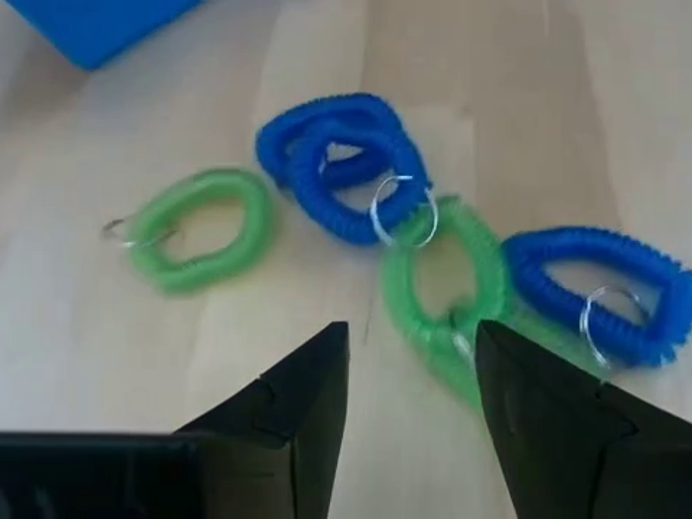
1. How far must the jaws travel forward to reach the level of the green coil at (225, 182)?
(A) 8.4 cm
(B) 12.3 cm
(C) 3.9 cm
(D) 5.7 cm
A
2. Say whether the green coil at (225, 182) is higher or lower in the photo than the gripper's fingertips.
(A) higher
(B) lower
A
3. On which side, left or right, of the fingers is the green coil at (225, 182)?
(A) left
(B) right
A
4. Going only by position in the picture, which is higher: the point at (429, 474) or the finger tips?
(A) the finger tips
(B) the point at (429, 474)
A
